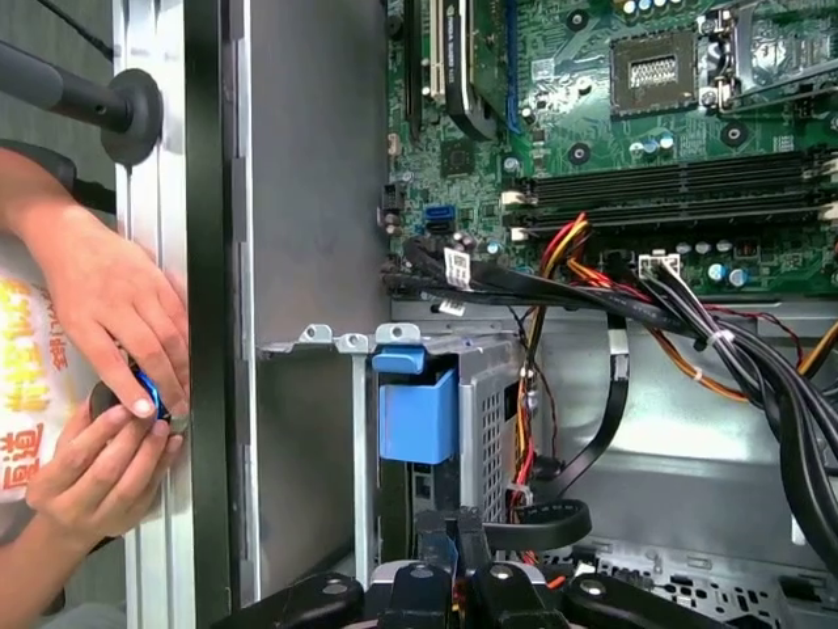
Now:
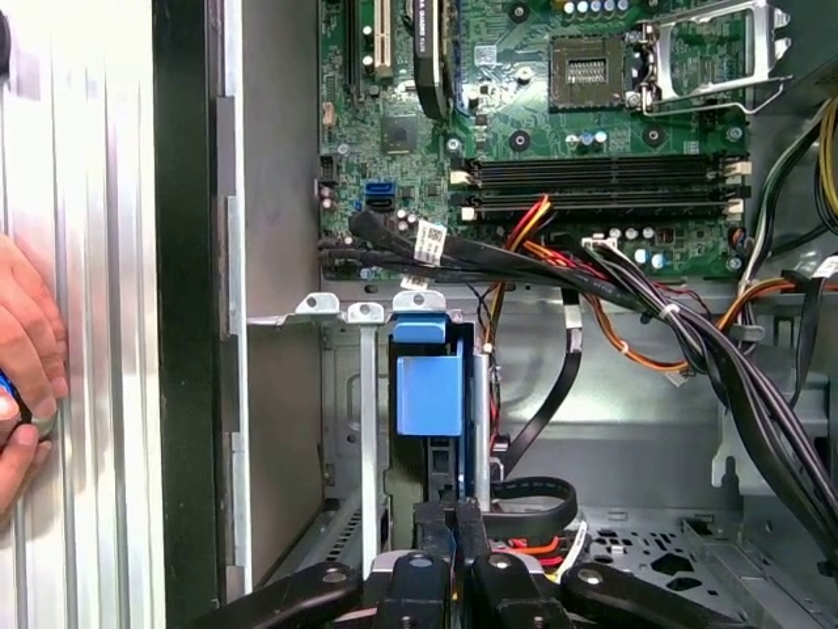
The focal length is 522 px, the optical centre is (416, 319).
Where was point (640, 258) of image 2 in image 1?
[715, 275]
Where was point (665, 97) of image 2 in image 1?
[746, 89]
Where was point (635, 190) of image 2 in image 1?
[709, 198]
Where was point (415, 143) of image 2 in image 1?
[474, 165]
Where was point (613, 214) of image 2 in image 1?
[680, 226]
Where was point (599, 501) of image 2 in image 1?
[680, 544]
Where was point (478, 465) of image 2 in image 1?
[464, 494]
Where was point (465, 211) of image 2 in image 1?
[514, 232]
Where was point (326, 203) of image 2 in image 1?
[390, 229]
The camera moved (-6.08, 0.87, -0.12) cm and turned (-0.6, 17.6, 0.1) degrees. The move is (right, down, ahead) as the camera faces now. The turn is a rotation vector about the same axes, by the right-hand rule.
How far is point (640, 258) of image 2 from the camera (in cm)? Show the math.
In image 1: (715, 275)
Lens distortion: small
Corrected for the turn = (715, 275) rotated by (0.6, -17.6, -0.1) degrees = (529, 274)
Parallax in x = 529 − 640 = -111 px
Pixels from centre = 529 − 416 = 113 px
Depth = (focal length × move right − pixels from centre × move ahead) / parallax = (522 × (-6.08) − 113 × (-0.12)) / (-111) = (-3173.76 − (-13.56)) / (-111) = -3160.2 / (-111) = 28.5 cm
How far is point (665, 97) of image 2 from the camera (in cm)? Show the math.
In image 1: (746, 89)
Lens distortion: small
Corrected for the turn = (746, 89) rotated by (0.6, -17.6, -0.1) degrees = (553, 112)
Parallax in x = 553 − 665 = -112 px
Pixels from centre = 553 − 416 = 137 px
Depth = (focal length × move right − pixels from centre × move ahead) / parallax = (522 × (-6.08) − 137 × (-0.12)) / (-112) = (-3173.76 − (-16.44)) / (-112) = -3157.32 / (-112) = 28.2 cm
